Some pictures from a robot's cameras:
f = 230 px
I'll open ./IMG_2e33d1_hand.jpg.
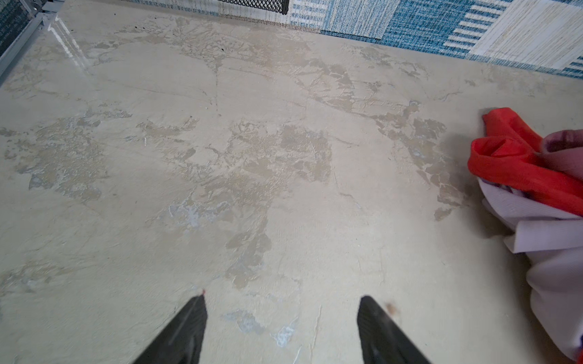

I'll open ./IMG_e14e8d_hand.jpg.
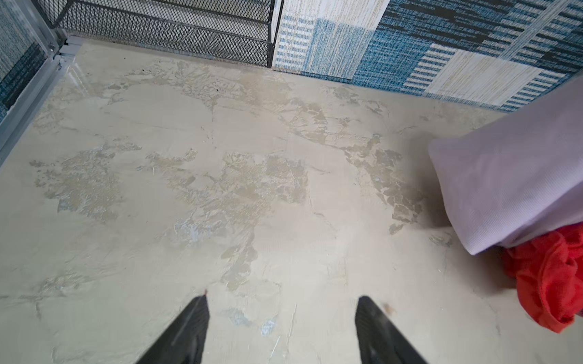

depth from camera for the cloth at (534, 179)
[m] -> The depth is 0.286m.
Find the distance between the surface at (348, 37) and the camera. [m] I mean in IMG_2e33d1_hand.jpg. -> I'd say 0.481m.
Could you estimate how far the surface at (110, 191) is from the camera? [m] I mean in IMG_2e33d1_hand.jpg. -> Roughly 0.244m.
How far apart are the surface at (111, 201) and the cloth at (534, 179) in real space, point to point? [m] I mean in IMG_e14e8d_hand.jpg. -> I get 0.532m.
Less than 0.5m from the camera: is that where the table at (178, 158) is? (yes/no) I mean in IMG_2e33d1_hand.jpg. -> Yes.
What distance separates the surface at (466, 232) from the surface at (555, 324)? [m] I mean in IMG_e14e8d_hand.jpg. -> Approximately 0.129m.
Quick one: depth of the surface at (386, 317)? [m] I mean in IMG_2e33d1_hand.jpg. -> It's roughly 0.081m from the lens.
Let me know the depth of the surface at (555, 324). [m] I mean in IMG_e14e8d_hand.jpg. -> 0.300m, roughly.
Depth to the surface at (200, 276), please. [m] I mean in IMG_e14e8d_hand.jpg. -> Approximately 0.288m.
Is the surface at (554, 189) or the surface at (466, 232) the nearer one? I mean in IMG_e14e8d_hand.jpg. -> The surface at (554, 189), it seems.
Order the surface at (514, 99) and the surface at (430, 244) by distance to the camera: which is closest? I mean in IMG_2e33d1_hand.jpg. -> I'd say the surface at (430, 244).
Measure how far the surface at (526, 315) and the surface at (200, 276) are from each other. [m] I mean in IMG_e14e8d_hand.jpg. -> Around 0.497m, point to point.
